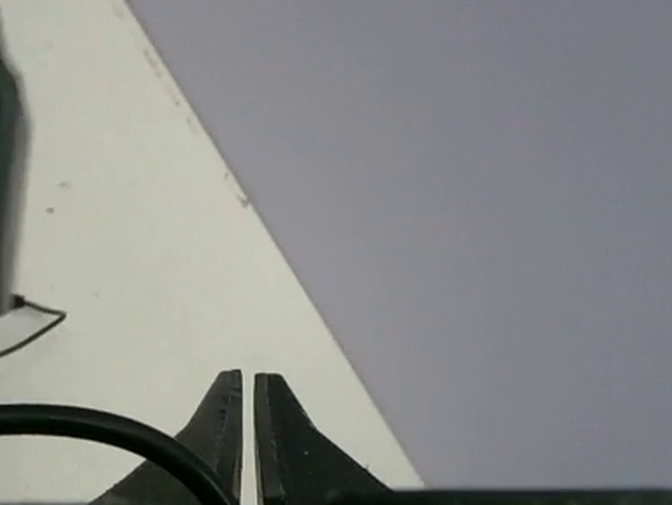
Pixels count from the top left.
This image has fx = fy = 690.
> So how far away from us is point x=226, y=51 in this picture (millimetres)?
611 millimetres
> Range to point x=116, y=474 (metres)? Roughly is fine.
0.46 metres
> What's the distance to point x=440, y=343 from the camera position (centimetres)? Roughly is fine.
67 centimetres
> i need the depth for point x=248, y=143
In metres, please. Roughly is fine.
0.64 metres
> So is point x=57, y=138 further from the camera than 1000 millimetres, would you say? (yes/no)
no
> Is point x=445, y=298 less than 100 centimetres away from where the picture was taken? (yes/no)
yes
